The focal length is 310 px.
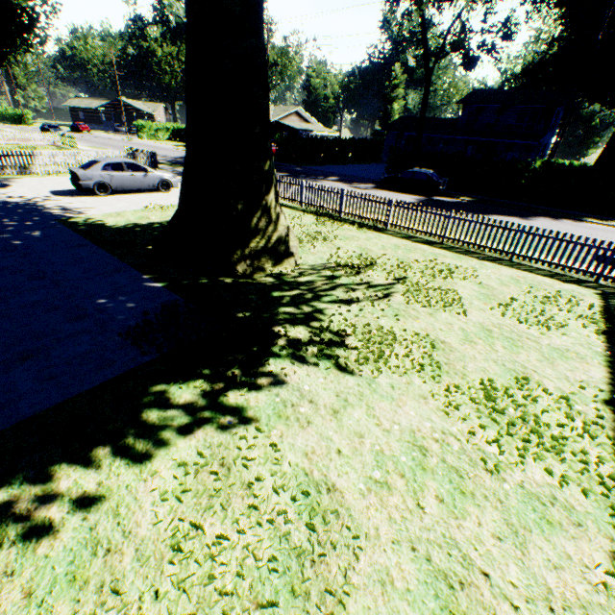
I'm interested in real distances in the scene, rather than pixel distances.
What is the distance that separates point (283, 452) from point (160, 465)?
1458 mm

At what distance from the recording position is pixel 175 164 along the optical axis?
27.2m

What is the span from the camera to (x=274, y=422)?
430 cm

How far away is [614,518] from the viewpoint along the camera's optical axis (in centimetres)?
350

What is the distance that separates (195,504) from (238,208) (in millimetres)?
6346

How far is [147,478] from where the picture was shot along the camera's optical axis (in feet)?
11.5

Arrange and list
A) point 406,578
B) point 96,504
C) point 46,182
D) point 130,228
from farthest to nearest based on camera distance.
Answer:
point 46,182 > point 130,228 > point 96,504 > point 406,578

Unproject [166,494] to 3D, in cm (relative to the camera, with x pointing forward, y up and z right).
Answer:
(337, -205, -154)

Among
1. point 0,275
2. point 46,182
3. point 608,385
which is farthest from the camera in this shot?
point 46,182

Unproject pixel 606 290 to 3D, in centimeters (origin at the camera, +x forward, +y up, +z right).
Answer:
(945, 52, 919)

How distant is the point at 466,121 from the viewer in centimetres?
4019

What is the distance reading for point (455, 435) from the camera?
4332 mm

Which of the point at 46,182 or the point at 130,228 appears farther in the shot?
the point at 46,182

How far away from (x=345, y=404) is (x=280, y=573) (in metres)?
2.25

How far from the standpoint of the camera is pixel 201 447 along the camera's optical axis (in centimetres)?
389

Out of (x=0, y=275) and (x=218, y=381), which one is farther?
(x=0, y=275)

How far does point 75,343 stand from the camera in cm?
544

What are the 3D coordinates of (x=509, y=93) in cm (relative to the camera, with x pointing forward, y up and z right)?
(3872, 2692, 2547)

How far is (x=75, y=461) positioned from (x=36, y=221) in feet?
37.5

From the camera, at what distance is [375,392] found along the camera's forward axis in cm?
495

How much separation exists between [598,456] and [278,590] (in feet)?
14.6

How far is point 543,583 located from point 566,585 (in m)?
0.22

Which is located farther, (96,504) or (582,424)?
(582,424)
